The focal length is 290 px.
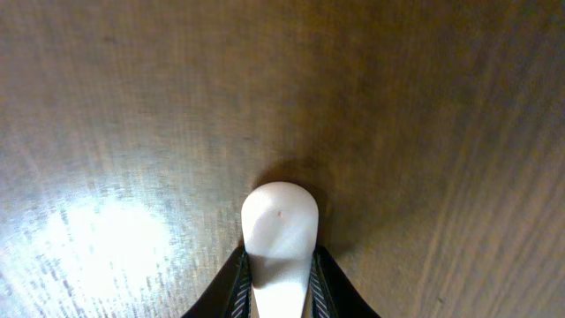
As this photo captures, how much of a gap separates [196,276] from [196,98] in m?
0.065

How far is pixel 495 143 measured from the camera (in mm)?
81

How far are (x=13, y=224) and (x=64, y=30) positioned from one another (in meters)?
0.065

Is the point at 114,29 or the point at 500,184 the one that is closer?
the point at 114,29

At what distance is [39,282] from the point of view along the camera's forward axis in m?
0.101

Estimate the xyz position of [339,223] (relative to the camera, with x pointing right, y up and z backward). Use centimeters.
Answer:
(1.8, -2.1, -9.2)

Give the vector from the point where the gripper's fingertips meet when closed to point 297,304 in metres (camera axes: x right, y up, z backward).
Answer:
(0.006, -0.016, -0.003)

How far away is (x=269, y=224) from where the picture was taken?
0.083 m

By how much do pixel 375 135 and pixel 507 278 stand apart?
0.083m

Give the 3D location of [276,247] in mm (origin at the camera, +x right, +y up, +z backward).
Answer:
(-2, -26, -86)

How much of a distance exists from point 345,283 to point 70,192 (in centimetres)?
8.2

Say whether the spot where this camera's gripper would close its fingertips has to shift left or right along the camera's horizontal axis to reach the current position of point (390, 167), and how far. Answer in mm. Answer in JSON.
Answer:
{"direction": "right", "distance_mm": 32}

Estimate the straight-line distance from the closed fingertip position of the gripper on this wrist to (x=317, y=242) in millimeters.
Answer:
14

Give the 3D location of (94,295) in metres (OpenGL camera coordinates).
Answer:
(-0.069, -0.050, -0.104)

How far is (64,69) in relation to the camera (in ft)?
0.225

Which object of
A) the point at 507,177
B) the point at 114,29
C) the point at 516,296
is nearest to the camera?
the point at 114,29

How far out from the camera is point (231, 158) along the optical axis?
0.265ft

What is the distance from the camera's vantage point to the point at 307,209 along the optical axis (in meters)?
0.084

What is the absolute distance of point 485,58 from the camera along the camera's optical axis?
70 millimetres

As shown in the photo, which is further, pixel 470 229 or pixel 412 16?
pixel 470 229

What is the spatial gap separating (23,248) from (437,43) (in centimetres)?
13.8

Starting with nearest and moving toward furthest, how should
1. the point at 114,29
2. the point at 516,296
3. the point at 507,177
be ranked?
the point at 114,29
the point at 507,177
the point at 516,296

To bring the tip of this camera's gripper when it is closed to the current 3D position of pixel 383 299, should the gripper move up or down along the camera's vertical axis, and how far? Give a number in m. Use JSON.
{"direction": "down", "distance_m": 0.020}

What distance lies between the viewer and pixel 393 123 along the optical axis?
7.8 centimetres

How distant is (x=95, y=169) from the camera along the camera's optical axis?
0.081m

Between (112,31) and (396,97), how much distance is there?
71mm

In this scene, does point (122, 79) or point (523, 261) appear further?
point (523, 261)
